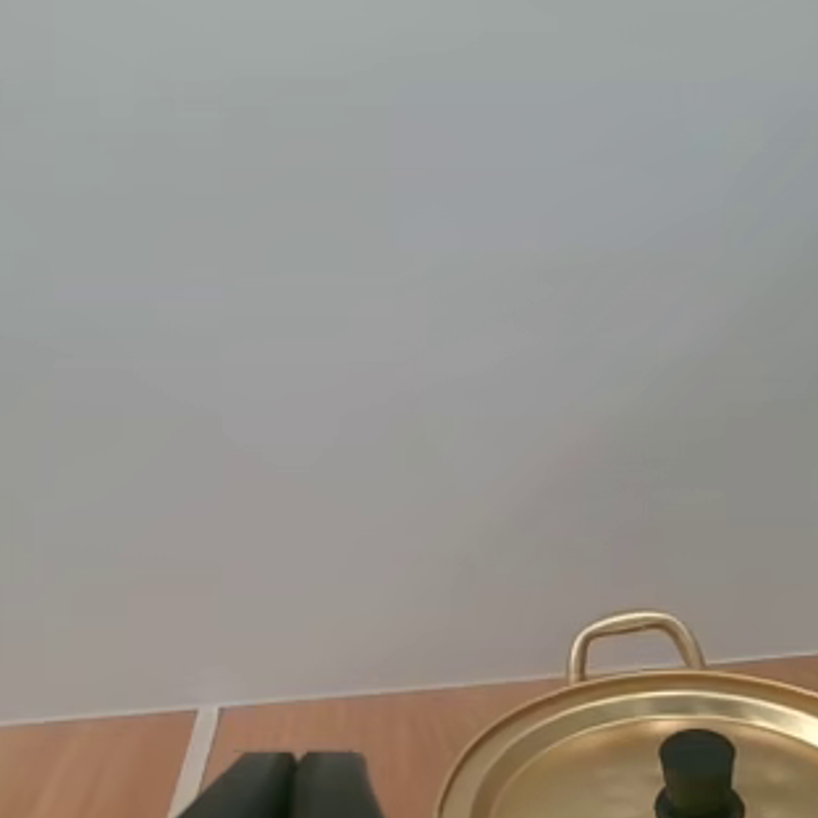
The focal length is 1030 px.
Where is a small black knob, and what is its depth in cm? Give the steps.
Position in the image: (696, 806)
Endpoints: (664, 783), (732, 783)
Size in the image = 732 − 664 = 68 px
True size ≈ 2.0 cm
Depth = focal length × true size ÷ size in the image = 1030 × 2.0 ÷ 68 = 30.3 cm
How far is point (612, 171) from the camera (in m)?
0.431
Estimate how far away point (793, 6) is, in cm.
40.2
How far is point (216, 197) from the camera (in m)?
0.437
